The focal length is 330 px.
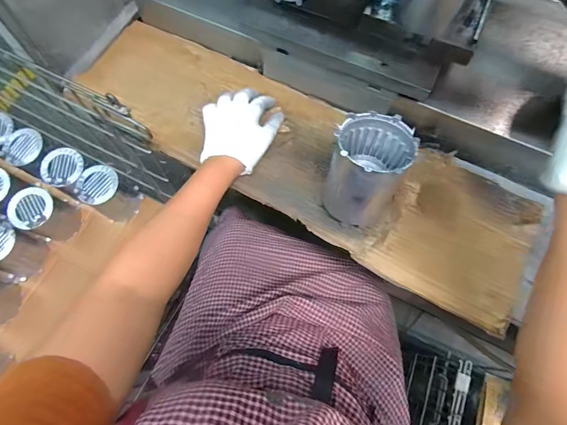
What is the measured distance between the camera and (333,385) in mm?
419

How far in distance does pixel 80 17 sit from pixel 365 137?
19.83 inches

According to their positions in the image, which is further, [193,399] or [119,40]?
[119,40]

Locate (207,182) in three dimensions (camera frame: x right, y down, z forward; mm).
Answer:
(-100, -38, 426)

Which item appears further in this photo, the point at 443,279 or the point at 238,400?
the point at 443,279

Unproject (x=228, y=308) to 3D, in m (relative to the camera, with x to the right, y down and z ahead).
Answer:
(-0.091, 0.160, 0.536)

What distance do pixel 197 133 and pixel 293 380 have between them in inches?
15.14

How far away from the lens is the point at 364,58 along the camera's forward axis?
1.519ft

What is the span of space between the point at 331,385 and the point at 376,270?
16.1 cm

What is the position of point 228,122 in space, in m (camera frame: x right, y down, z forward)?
(-0.082, -0.134, 0.490)

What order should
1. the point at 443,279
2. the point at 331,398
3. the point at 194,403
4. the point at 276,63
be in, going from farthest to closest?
the point at 276,63 → the point at 443,279 → the point at 331,398 → the point at 194,403

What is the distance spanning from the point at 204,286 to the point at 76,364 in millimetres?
331

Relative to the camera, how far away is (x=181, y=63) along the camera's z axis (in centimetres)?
57.2

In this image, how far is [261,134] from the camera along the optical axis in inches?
19.09

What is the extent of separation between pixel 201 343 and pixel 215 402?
0.228 metres

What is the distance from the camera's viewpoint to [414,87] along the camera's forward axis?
460mm

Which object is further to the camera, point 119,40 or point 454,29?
point 119,40

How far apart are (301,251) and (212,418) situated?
445 mm

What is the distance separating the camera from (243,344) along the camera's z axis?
1.542 feet

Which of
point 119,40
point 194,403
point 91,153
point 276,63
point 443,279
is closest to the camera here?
point 194,403

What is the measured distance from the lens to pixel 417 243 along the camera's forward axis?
0.478 meters

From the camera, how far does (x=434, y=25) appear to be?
44.0 cm

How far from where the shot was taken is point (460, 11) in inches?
16.62
